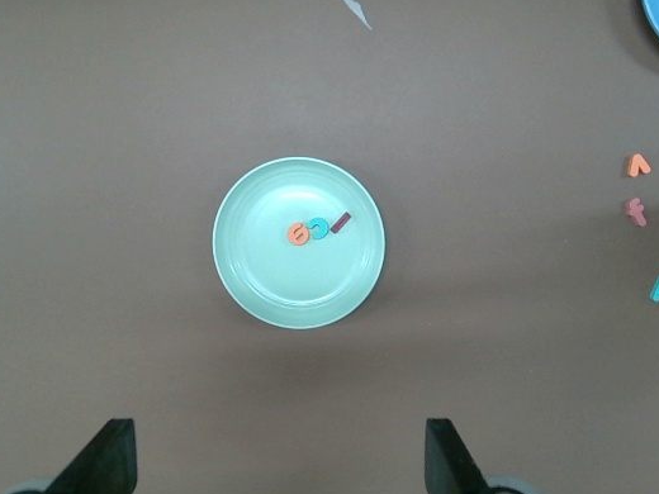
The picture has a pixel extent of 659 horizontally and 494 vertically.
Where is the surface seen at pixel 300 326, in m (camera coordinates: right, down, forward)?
(-0.034, 0.093, 0.576)

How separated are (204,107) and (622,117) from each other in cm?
48.0

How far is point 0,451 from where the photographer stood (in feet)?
2.05

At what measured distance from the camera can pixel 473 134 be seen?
56.8 centimetres

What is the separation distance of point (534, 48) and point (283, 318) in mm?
420

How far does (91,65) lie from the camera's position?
1.850 feet

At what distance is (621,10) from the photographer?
550mm

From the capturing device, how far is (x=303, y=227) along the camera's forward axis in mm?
573

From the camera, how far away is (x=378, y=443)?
2.013 ft

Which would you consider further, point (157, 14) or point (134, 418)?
point (134, 418)

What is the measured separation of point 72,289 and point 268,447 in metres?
0.31

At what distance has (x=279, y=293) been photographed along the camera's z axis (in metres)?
0.58

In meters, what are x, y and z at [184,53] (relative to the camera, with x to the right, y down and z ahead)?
(-0.169, -0.224, 0.561)

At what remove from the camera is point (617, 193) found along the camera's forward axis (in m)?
0.57

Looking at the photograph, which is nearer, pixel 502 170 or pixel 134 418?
pixel 502 170

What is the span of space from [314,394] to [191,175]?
0.31 m

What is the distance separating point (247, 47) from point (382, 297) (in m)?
0.33

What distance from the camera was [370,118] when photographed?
1.861 feet

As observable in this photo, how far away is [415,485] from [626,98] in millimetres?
525

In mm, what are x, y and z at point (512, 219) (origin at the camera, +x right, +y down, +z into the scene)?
(213, -32, 579)
